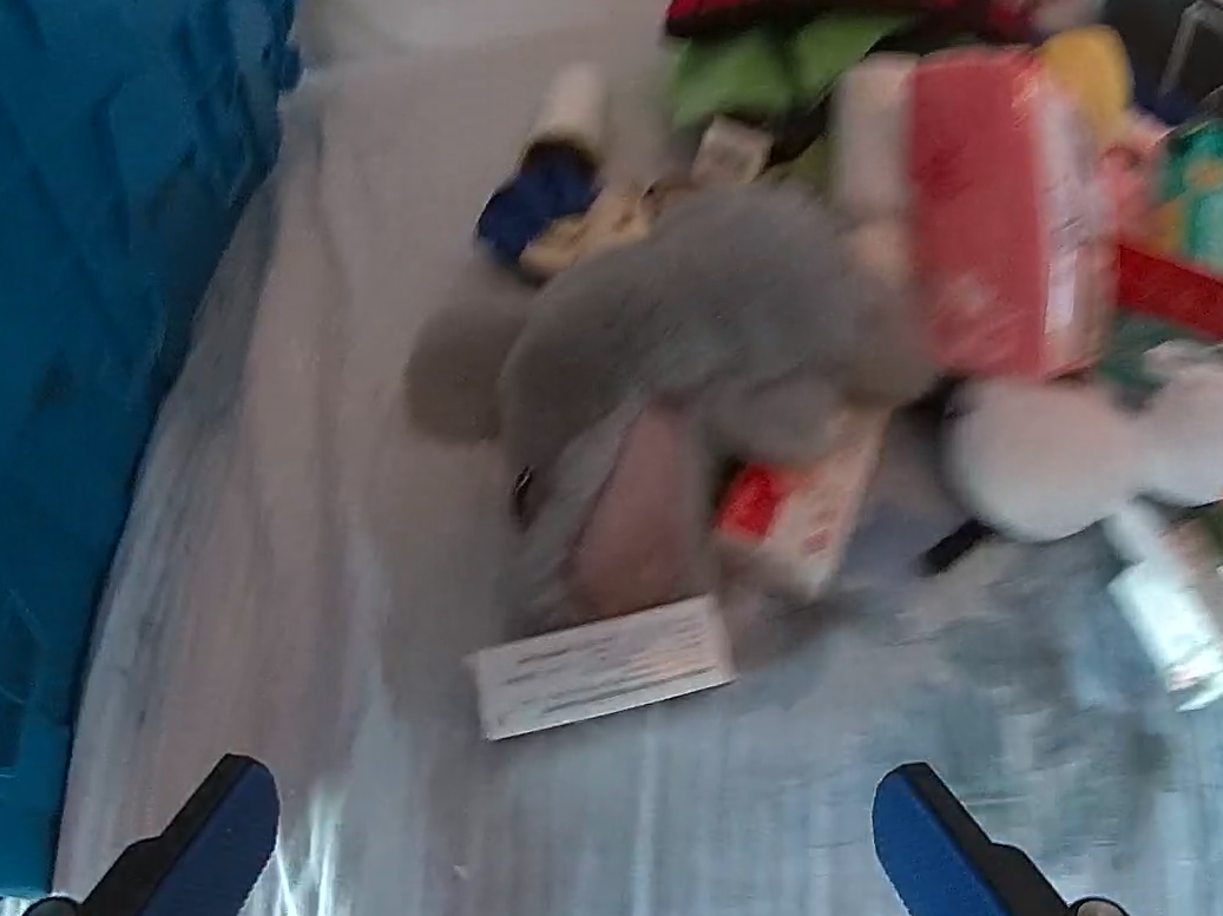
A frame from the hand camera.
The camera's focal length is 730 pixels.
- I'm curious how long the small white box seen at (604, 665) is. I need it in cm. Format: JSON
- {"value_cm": 7.8}
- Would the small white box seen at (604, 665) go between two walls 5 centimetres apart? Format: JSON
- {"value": true}
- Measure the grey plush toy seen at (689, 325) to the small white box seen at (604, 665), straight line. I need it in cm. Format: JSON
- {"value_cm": 10.1}
